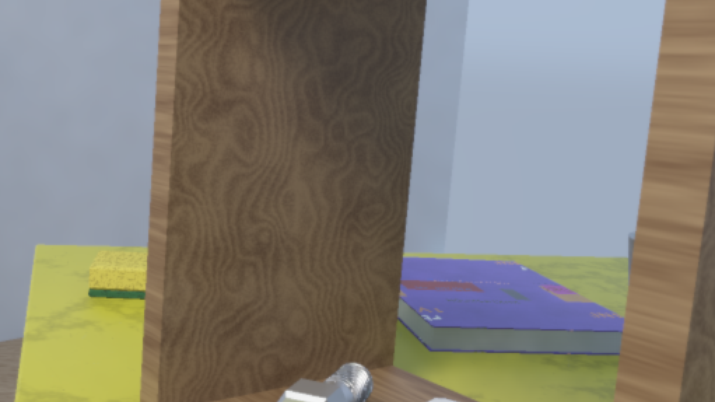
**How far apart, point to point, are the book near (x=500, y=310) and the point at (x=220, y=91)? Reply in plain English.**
I'd say 338 mm.

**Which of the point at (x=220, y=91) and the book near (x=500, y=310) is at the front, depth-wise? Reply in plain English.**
The closer one is the point at (x=220, y=91).

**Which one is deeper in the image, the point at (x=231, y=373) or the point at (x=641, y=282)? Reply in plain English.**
The farther one is the point at (x=231, y=373).

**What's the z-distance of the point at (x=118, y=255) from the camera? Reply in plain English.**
697 mm from the camera.

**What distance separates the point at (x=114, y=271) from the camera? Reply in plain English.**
I'd estimate 654 mm.

